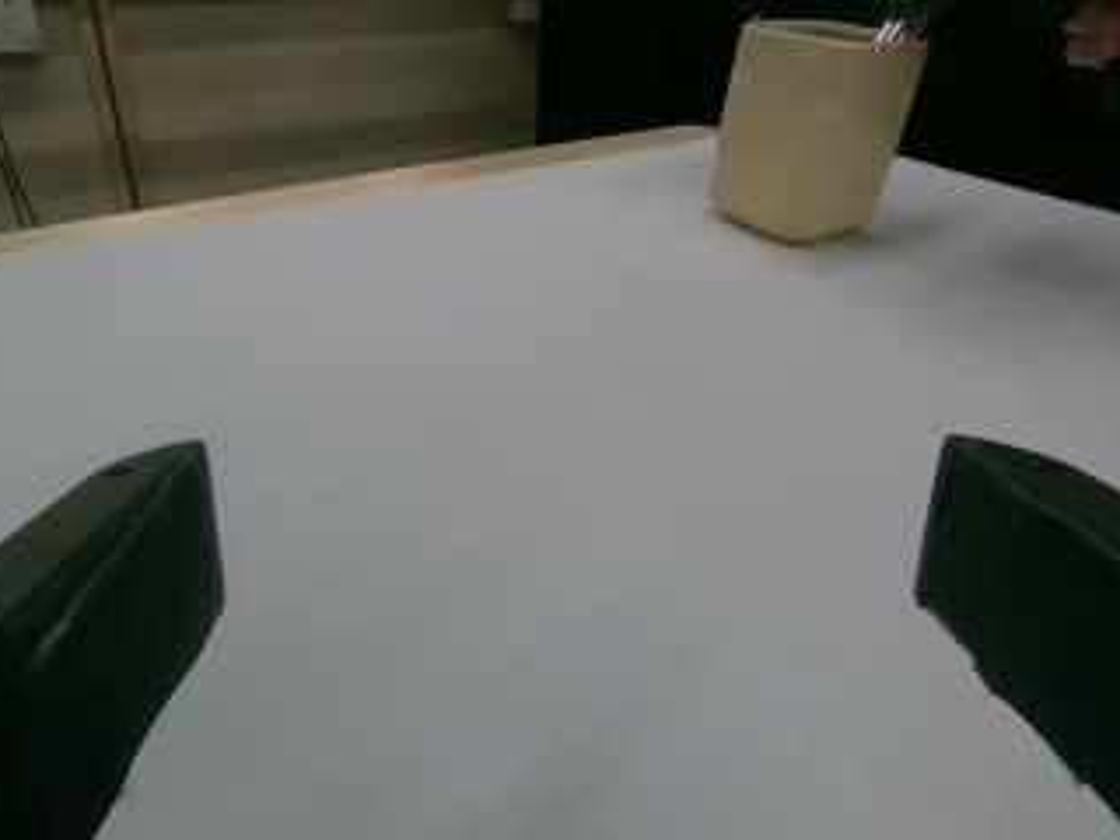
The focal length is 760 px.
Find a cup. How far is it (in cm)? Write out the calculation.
Position in the image: (820, 92)
Edges: (726, 110), (892, 151)
Span in the image = √((892 − 726)² + (151 − 110)²) = 171 px
Real span ≈ 9.6 cm
Depth = focal length × real span / span in the image = 760 × 9.6 / 171 = 42.7 cm
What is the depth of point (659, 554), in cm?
22.7
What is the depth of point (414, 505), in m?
0.24
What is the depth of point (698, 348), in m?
0.34
